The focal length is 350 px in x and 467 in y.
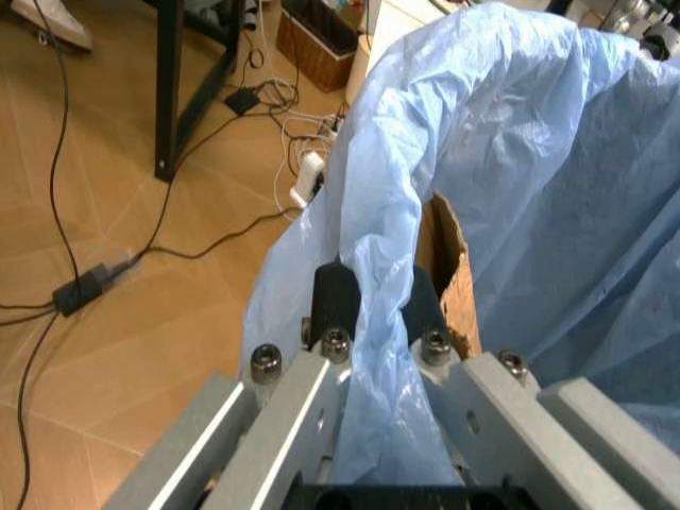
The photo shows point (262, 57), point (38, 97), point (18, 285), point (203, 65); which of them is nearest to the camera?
point (18, 285)

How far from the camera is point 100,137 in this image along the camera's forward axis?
1.191 m

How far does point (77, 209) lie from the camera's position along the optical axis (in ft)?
3.365

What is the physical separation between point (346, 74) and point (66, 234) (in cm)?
150.3

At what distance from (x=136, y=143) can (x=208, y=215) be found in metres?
0.342

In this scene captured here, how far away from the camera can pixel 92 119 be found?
47.95 inches

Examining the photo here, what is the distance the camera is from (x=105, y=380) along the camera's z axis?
83.5 cm

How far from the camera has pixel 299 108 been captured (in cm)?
176.9

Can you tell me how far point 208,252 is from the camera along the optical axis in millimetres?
1130

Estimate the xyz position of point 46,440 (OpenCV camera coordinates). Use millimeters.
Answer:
(-630, 292, 736)

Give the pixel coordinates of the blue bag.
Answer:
[510, 159]

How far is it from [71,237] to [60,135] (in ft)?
1.107

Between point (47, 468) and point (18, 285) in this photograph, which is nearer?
point (47, 468)

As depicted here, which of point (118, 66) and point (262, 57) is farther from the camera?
point (262, 57)

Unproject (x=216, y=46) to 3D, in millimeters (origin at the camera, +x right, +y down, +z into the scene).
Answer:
(-629, -818, 1755)

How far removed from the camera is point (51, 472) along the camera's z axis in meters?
0.715

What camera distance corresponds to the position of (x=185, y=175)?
1.252 m

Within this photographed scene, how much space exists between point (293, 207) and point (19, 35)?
111.7 cm
